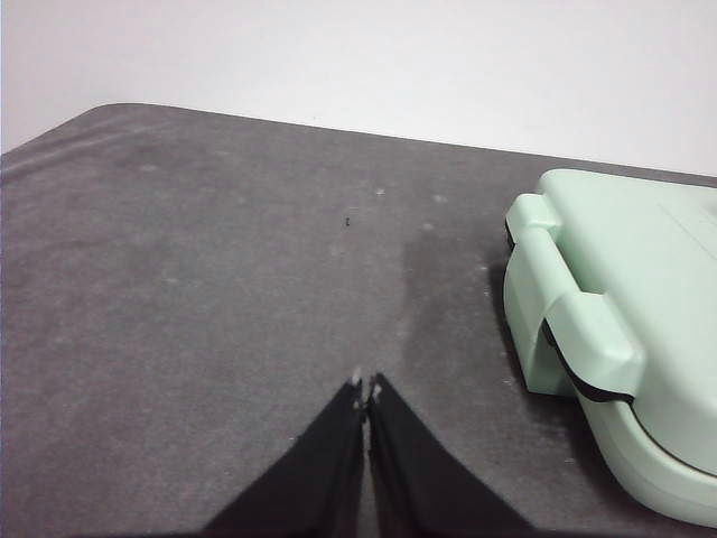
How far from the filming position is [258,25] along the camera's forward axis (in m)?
0.636

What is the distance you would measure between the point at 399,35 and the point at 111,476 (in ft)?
1.917

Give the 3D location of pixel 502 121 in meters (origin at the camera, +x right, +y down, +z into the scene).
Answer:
(0.184, -0.201, 0.694)

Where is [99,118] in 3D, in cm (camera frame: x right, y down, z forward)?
(-33.8, -19.1, 64.6)

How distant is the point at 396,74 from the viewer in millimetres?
662

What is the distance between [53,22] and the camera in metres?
0.638

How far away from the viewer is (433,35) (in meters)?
0.638

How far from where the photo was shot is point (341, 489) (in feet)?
0.273

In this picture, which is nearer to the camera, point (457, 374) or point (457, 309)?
point (457, 374)

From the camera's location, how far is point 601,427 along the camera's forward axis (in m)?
0.238

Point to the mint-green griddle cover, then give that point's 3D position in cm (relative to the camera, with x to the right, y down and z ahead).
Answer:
(611,325), at (11.0, 2.5, 23.1)

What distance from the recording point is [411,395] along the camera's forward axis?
0.293 meters

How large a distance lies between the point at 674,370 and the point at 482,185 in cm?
40.4

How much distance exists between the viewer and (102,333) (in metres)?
0.308

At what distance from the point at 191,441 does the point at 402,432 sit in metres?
0.193

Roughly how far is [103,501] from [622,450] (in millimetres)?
224

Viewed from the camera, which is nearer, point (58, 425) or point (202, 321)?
point (58, 425)

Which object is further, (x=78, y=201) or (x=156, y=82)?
(x=156, y=82)
